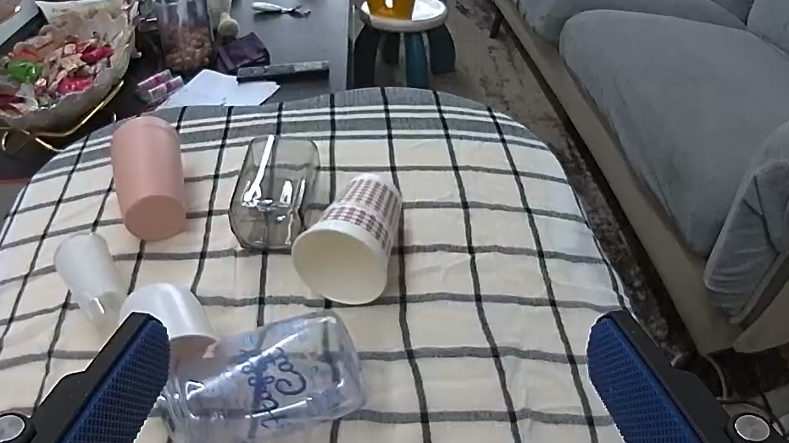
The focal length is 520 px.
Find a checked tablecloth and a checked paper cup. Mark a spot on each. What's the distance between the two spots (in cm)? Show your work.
Checked tablecloth: pixel (413, 435), depth ≈ 30.6 cm
Checked paper cup: pixel (350, 236), depth ≈ 36.0 cm
Offset in the image plane ≈ 13.2 cm
Depth offset = 36.0 - 30.6 = 5.4 cm
Total distance = √(offset in the image plane² + depth offset²) = √(13.2² + 5.4²) = 14.3 cm
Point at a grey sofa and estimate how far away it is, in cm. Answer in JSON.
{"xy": [752, 12], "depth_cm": 113.1}
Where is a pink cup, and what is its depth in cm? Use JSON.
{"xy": [151, 181], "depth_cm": 42.5}
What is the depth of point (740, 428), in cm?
6.2
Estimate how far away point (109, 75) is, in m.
0.70
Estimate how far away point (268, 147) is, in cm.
47.5
